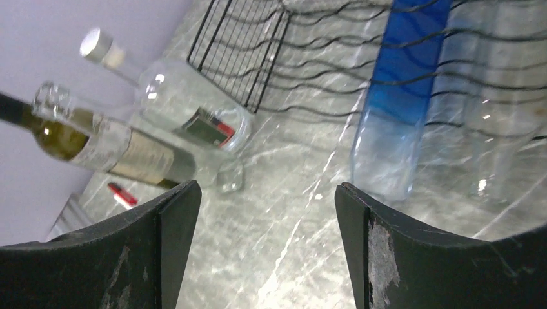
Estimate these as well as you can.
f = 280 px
point (82, 17) depth value = 54.3 cm.
depth at point (149, 138) = 41.1 cm.
distance camera to point (519, 135) = 27.7 cm.
sensor-to-point (198, 250) distance = 42.2 cm.
point (408, 53) observed depth = 29.4 cm.
3D dist point (82, 17) to point (149, 138) = 34.0 cm.
far object point (197, 17) vs point (355, 110) = Point (197, 17).
